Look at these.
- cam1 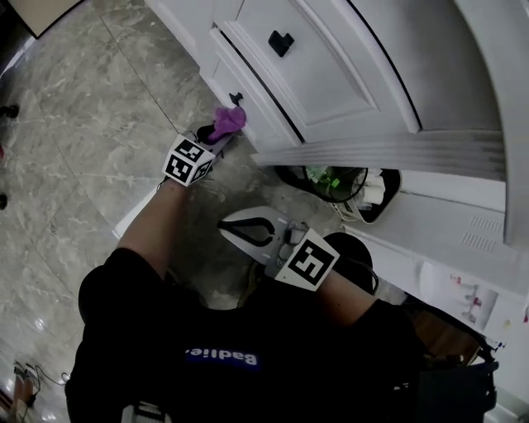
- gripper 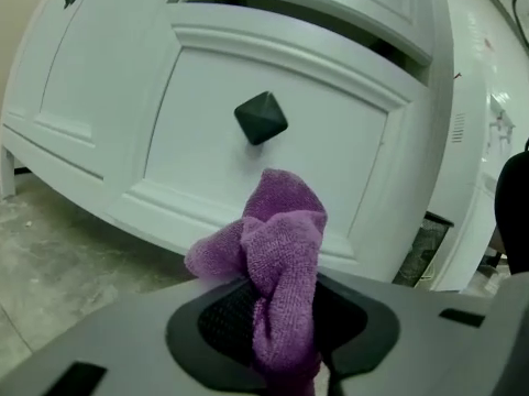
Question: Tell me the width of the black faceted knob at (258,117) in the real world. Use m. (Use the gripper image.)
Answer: approx. 0.030 meters

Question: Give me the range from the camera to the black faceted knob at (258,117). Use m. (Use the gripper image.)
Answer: approx. 0.108 meters

